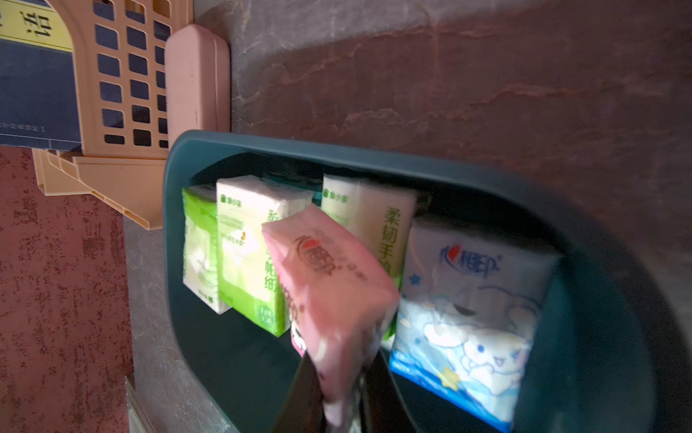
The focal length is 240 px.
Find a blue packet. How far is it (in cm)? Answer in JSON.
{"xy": [468, 322], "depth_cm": 9.7}
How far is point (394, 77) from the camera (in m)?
0.138
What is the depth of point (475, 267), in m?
0.095
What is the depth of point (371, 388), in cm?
6.1
